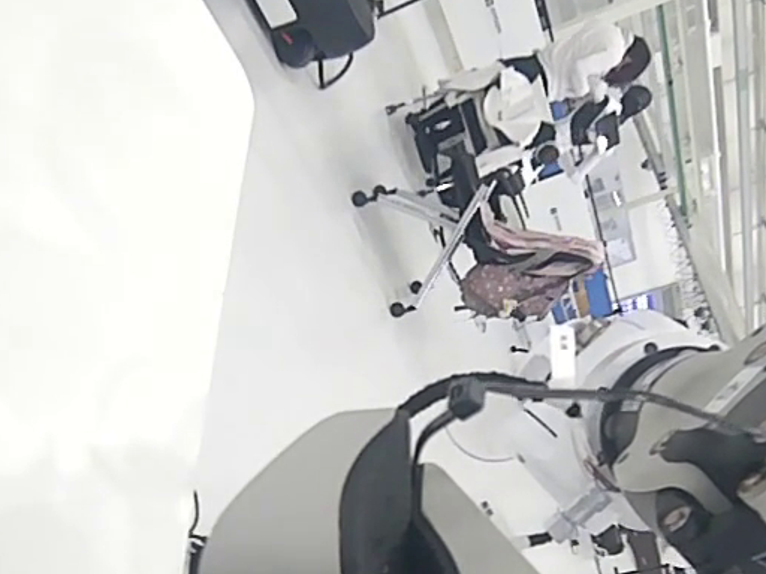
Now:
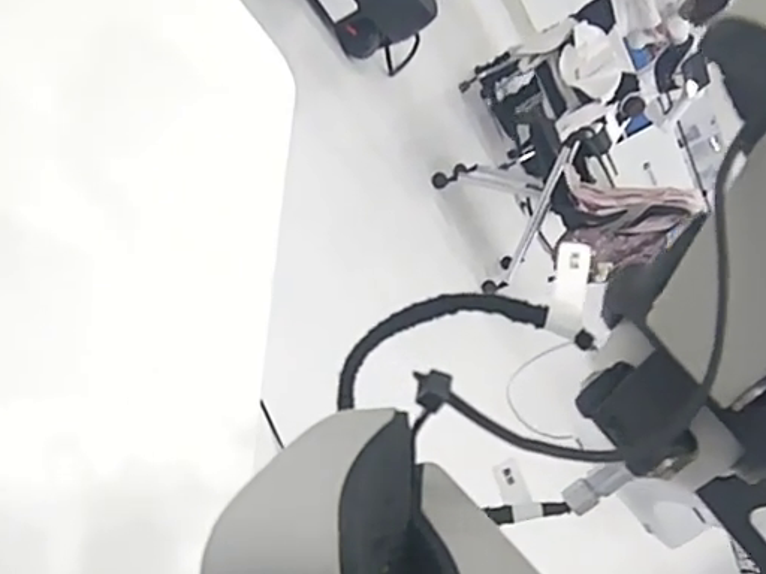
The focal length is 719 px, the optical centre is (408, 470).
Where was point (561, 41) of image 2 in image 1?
[488, 82]
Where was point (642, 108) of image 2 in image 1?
[556, 157]
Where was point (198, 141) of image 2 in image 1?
[162, 151]
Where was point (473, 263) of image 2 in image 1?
[383, 283]
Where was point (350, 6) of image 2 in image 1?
[289, 15]
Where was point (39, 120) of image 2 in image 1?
[19, 115]
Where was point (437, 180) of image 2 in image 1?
[357, 198]
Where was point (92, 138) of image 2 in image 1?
[66, 138]
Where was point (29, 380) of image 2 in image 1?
out of view
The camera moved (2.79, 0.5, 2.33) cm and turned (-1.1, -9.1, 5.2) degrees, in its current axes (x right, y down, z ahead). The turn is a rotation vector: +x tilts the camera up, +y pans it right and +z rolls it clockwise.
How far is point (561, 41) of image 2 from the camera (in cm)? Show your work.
Match in image 1: (488, 82)
Lens distortion: too large to triangulate
Depth ≈ 326.7 cm
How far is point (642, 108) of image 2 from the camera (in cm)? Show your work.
Match in image 1: (556, 157)
Lens distortion: small
Without the rotation = (556, 157) rotated by (1.1, 9.1, -5.2) degrees = (650, 108)
Shift in x = 650 - 642 = 8 px, too small to triangulate
Depth ≈ 363.1 cm
